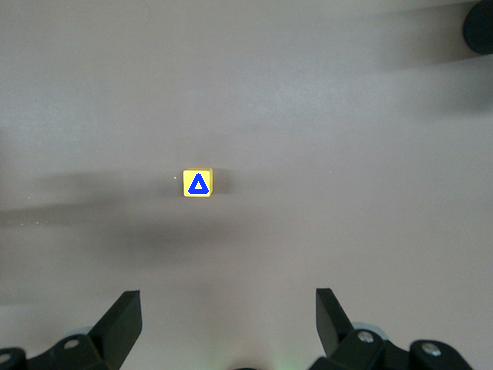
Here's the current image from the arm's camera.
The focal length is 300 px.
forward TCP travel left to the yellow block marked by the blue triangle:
39.2cm
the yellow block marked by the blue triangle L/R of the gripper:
left
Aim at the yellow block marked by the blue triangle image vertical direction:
up
